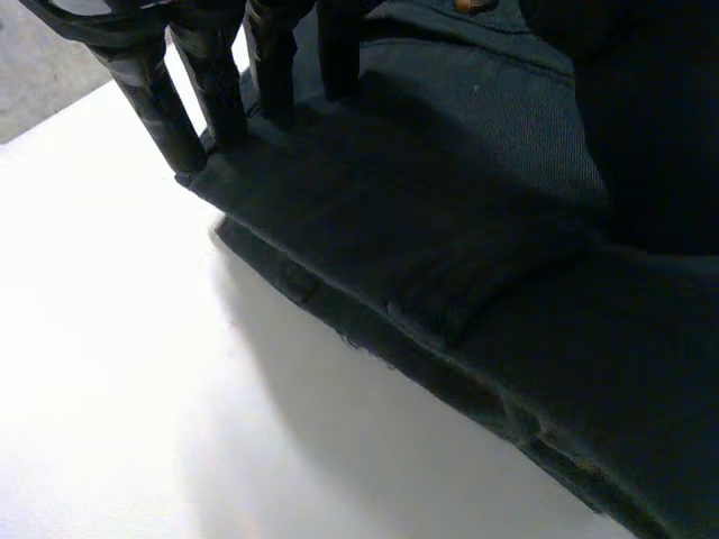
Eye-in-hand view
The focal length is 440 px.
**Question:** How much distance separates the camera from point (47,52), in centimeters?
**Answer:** 53.7 centimeters

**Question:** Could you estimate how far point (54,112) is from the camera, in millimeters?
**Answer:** 568 millimeters

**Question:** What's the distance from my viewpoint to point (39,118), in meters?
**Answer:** 0.564 meters

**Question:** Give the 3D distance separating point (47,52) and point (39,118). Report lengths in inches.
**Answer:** 3.2 inches

